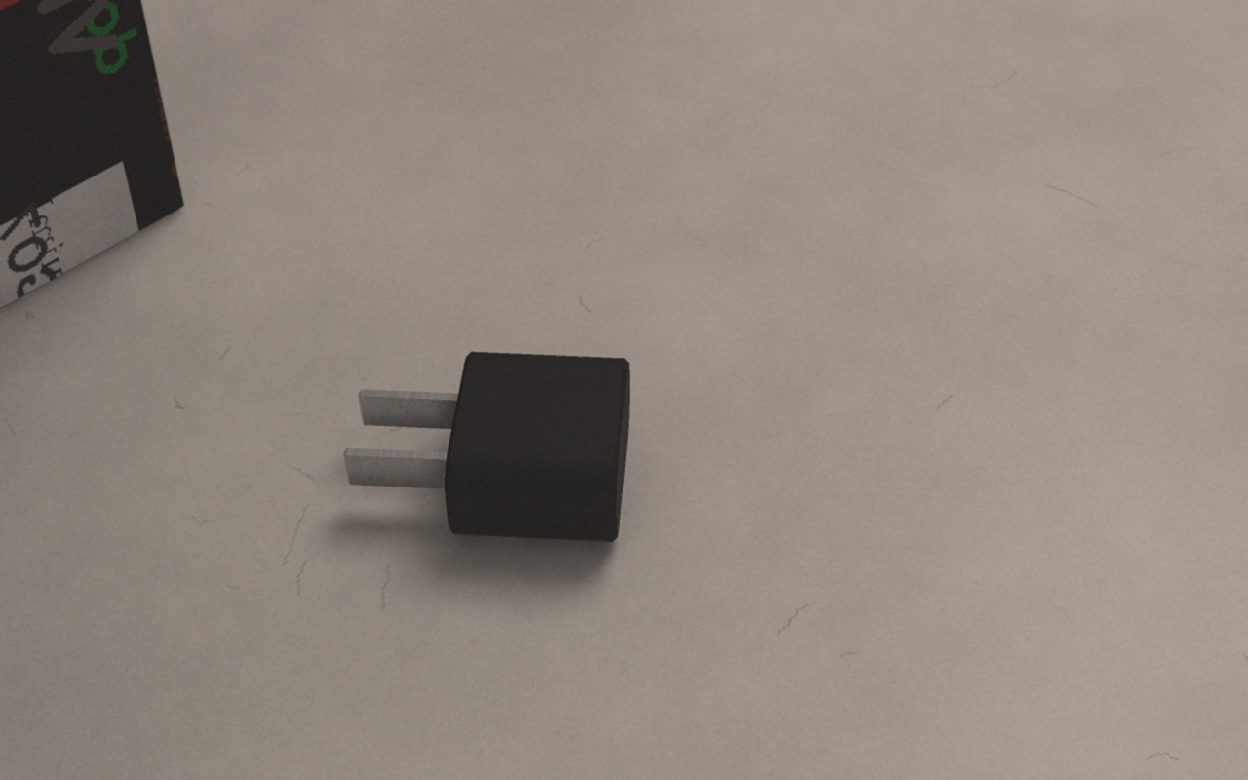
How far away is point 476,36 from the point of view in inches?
14.80

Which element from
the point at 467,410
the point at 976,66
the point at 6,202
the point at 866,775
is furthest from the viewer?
the point at 976,66

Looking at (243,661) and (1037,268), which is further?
(1037,268)

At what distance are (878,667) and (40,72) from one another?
0.530ft

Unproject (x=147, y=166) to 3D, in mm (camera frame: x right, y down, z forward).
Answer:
(-83, -39, 324)

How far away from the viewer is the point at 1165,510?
11.06 inches

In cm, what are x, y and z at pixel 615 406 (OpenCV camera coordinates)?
(-0.1, 0.2, 27.4)

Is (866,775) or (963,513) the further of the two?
(963,513)

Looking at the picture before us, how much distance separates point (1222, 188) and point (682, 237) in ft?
0.326

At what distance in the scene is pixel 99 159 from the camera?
0.315m

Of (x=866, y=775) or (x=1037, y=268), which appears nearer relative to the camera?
(x=866, y=775)

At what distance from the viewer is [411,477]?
10.88 inches

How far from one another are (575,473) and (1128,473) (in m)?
0.087

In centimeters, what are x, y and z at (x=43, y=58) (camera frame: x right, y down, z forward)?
(-9.3, -5.3, 29.6)

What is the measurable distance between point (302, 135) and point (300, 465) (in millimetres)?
88

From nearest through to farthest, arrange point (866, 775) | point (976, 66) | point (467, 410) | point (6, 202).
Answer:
point (866, 775) → point (467, 410) → point (6, 202) → point (976, 66)

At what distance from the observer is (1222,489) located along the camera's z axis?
0.284 meters

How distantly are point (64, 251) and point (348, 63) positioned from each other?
0.252ft

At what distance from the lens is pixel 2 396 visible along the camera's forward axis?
30.0cm

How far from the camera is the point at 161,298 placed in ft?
1.041

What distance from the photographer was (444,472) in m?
0.275

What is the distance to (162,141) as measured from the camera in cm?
32.4
